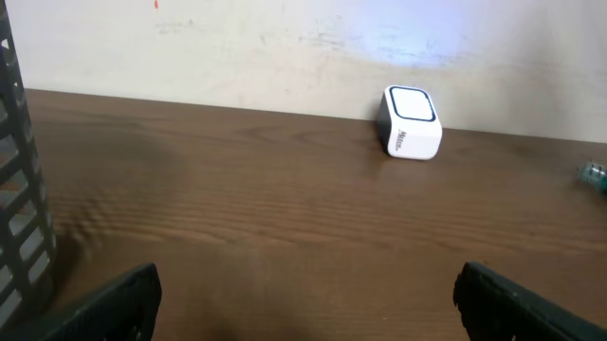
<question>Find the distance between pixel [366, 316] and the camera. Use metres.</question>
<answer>Roughly 0.272 m.</answer>
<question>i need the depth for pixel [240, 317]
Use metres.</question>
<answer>About 0.255 m.</answer>
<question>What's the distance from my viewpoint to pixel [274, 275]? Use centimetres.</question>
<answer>It's roughly 29.5 cm from the lens.</answer>
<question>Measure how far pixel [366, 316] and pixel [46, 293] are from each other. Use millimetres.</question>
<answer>It's about 263 mm.</answer>
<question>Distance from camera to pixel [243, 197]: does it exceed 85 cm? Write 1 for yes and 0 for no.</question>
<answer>0</answer>
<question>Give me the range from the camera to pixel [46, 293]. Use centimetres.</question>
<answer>It's 24.1 cm away.</answer>
